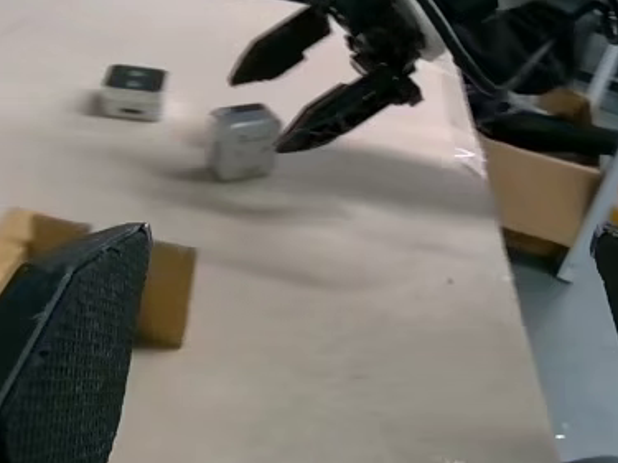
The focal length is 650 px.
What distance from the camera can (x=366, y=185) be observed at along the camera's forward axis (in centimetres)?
40.6

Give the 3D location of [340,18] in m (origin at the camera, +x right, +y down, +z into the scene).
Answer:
(0.017, -0.118, 0.356)

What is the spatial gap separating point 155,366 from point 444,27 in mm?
220

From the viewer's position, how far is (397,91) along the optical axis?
1.195 ft

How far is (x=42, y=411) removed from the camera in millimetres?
66

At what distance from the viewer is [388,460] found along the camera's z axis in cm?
24.9

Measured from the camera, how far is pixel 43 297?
0.071m

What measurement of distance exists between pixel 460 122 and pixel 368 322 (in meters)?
0.254

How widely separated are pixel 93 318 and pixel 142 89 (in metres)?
0.367

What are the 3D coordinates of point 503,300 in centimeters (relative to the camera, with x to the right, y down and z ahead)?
(10.0, 3.6, 33.7)

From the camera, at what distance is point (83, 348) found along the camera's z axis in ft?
0.252

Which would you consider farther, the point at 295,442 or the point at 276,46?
the point at 276,46

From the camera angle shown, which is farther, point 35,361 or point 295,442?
point 295,442

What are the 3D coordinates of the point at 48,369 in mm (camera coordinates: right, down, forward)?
(-27, 14, 68)

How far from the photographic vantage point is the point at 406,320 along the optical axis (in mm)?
314

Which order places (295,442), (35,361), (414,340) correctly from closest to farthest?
(35,361)
(295,442)
(414,340)

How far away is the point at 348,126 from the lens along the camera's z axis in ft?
1.217

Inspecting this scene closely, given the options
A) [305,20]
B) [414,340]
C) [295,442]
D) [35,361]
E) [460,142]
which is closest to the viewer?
[35,361]

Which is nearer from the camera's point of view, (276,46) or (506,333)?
(506,333)

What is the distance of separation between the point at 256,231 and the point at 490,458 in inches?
6.36

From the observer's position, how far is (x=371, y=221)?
1.231 feet

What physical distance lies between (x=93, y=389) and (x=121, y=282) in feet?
0.054
